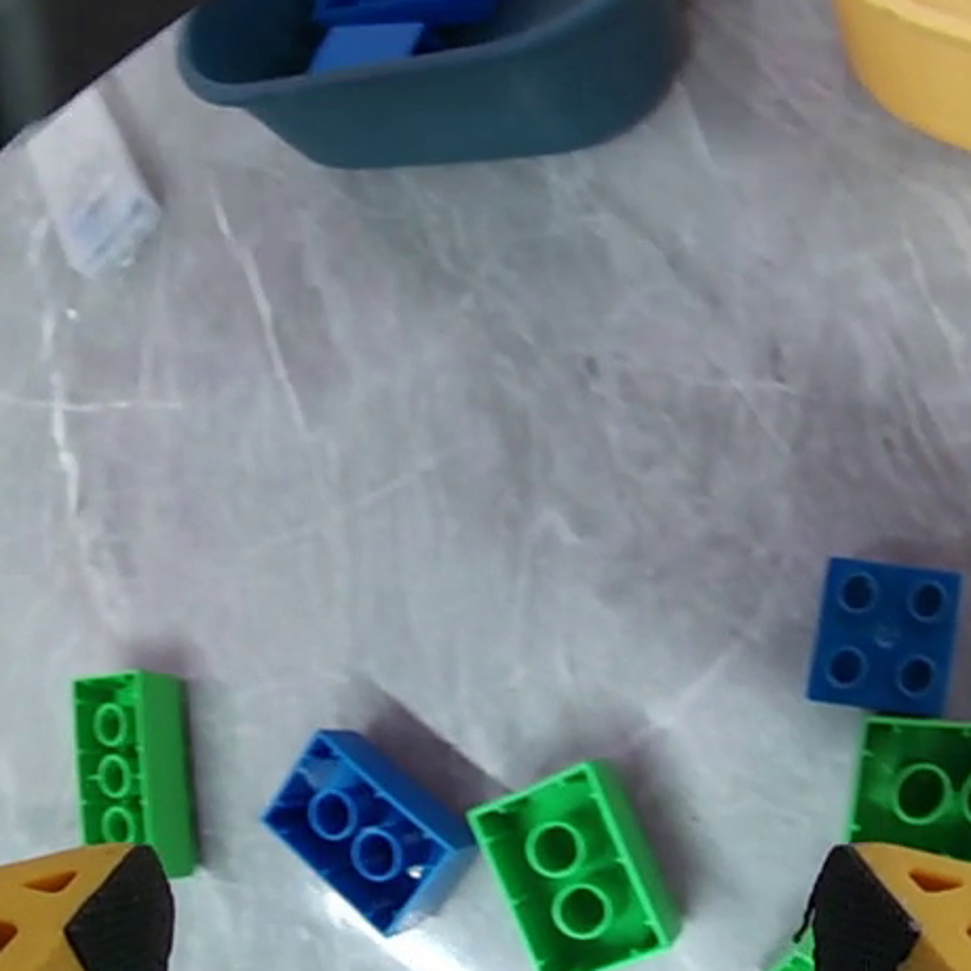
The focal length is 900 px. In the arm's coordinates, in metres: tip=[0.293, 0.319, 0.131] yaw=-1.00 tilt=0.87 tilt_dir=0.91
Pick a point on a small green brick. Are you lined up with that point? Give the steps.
Small green brick: at (562, 843)
Going straight down, the gripper lands at: (685, 817)
Offset right in the image ≈ -0.027 m
Offset up in the image ≈ -0.004 m
Image right, in the arm's axes = (cos(yaw), sin(yaw)) = (cos(-1.00), sin(-1.00)) = (0.540, -0.841)
Image up, in the arm's axes = (-sin(yaw), cos(yaw)) = (0.841, 0.540)
Move = offset right × image right + offset up × image up = -0.027 × (0.540, -0.841) + (-0.004) × (0.841, 0.540) = (-0.018, 0.021) m
Goal = tip + move = (0.293, 0.319) + (-0.018, 0.021) = (0.275, 0.340) m
Distance to move = √((-0.018)² + 0.021²) = 0.028 m
Lined up (within 0.02 m)? 0.028 ≥ 0.02, so no
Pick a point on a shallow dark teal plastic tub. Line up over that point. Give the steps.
Shallow dark teal plastic tub: at (579, 55)
Going straight down, the gripper lands at: (685, 817)
Offset right in the image ≈ -0.003 m
Offset up in the image ≈ 0.181 m
Image right, in the arm's axes = (cos(yaw), sin(yaw)) = (cos(-1.00), sin(-1.00)) = (0.540, -0.841)
Image up, in the arm's axes = (-sin(yaw), cos(yaw)) = (0.841, 0.540)
Move = offset right × image right + offset up × image up = -0.003 × (0.540, -0.841) + 0.181 × (0.841, 0.540) = (0.151, 0.100) m
Goal = tip + move = (0.293, 0.319) + (0.151, 0.100) = (0.444, 0.419) m
Distance to move = √(0.151² + 0.100²) = 0.181 m
Lined up before moving (within 0.02 m)? 0.181 ≥ 0.02, so no
